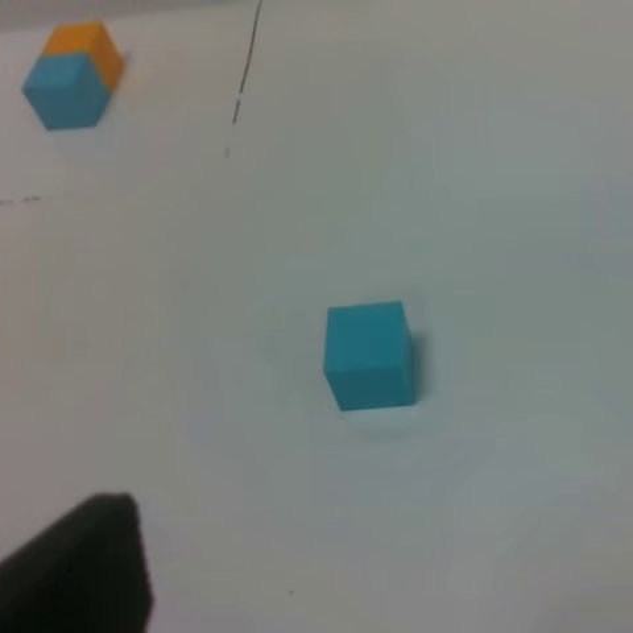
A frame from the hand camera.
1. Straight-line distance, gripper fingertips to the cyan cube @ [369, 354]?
~0.273 m
